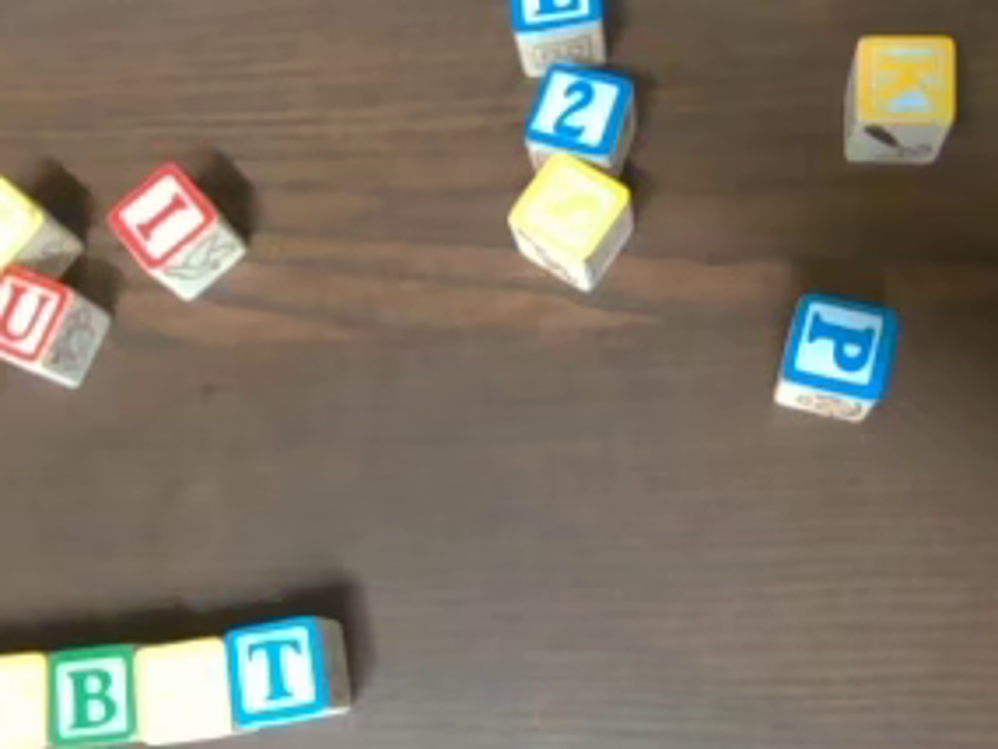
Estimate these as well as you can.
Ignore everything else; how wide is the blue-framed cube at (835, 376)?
approx. 1.2 inches
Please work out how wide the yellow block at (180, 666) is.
approx. 1.2 inches
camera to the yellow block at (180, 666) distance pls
approx. 14.0 inches
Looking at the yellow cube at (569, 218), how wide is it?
approx. 1.4 inches
